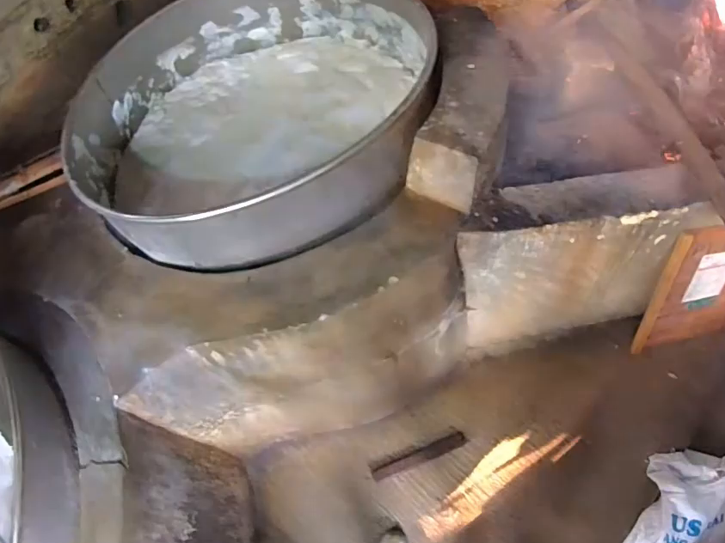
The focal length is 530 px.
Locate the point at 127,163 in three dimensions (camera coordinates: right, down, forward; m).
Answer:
(-0.689, -0.326, 1.413)

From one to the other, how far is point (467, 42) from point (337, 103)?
0.42 metres

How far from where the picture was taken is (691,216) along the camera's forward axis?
3.354ft

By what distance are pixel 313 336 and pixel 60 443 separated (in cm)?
58.1

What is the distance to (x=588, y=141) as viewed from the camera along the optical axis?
50.54 inches

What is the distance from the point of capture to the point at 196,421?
118.9 cm

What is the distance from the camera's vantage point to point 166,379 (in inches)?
39.96

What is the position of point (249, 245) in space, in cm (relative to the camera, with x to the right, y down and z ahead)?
(-22.8, -5.4, 104.3)

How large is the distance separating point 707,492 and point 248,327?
4.362 feet

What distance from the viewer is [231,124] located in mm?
1393

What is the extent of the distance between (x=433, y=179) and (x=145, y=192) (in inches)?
31.04

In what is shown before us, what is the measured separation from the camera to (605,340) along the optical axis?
149.1 cm

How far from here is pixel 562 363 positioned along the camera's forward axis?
1.48 metres

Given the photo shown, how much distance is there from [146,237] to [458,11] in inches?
36.04

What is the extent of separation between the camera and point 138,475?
91.3 cm

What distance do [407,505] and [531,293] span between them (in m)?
0.68

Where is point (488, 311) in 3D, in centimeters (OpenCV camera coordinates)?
(32.7, 10.3, 133.6)

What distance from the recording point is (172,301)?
104.9 centimetres
